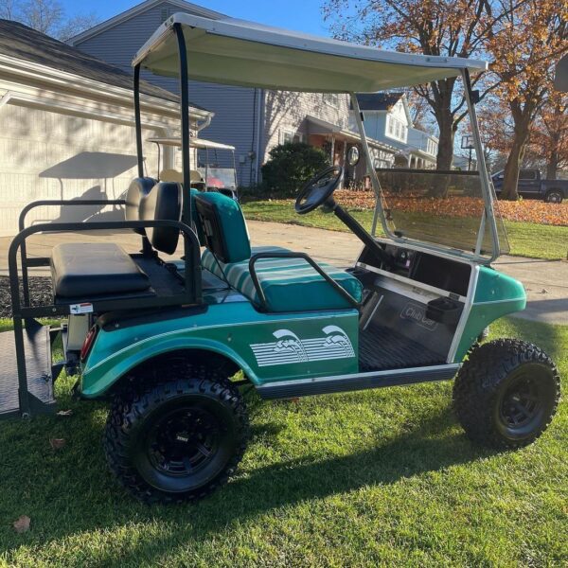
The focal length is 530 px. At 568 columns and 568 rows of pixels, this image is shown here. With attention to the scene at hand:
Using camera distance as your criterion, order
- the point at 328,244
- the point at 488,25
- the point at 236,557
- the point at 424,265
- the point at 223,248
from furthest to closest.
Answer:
1. the point at 488,25
2. the point at 328,244
3. the point at 424,265
4. the point at 223,248
5. the point at 236,557

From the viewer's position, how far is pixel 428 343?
10.1 feet

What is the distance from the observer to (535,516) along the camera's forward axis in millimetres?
2359

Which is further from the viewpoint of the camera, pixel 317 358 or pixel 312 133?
pixel 312 133

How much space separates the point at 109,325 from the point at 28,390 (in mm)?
421

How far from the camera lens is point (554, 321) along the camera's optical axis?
5.35 metres

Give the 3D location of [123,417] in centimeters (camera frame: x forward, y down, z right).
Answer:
(220, 55, -66)

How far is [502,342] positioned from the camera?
113 inches

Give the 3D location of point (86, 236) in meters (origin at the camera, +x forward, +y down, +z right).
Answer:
(8.12, -0.73, -3.00)

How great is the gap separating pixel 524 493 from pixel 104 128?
9.14 meters

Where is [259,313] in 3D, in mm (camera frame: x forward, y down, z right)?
(2414, 135, -109)

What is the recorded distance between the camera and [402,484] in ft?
8.35

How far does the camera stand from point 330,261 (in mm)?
7754

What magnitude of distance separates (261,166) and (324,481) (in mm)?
16283

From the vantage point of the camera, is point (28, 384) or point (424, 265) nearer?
point (28, 384)

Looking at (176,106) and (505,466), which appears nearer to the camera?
(505,466)

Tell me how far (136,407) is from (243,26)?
166 centimetres

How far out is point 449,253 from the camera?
3078 mm

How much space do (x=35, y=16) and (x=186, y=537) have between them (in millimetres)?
38508

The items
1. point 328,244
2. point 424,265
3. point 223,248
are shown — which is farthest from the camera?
point 328,244

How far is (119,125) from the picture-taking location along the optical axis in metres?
9.88

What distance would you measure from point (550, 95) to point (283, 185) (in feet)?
39.1

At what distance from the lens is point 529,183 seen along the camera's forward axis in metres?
25.3
